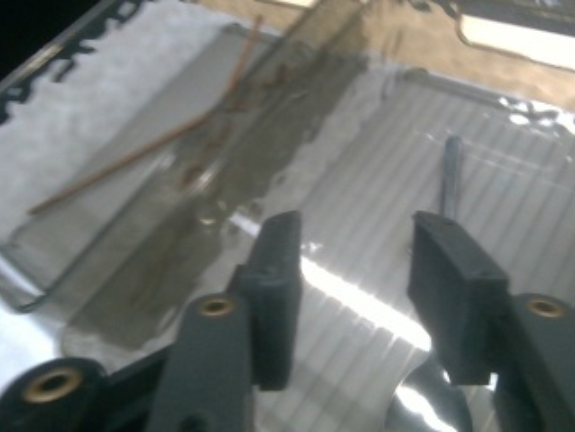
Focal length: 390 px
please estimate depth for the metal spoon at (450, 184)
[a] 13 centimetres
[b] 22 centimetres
[b]
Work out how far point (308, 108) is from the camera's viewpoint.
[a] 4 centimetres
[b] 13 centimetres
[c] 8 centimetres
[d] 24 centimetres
[d]
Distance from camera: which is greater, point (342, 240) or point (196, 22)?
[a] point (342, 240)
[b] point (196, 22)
[b]
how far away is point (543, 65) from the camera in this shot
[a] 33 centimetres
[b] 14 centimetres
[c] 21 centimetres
[c]
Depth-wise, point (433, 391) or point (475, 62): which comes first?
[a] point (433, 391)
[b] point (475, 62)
[a]
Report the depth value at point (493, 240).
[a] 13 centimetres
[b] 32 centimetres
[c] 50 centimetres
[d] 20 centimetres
[d]
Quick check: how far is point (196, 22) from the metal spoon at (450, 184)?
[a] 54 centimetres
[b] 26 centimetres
[b]
